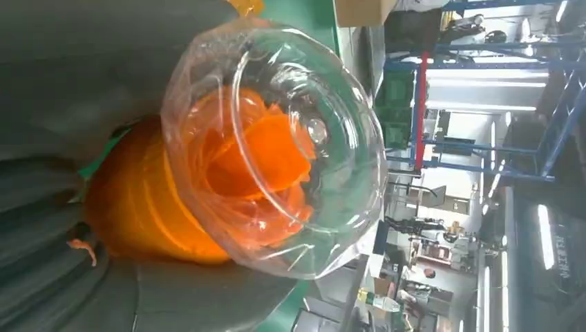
Camera-to-spot at (337, 43) range?
Roughly 0.820 metres from the viewpoint.

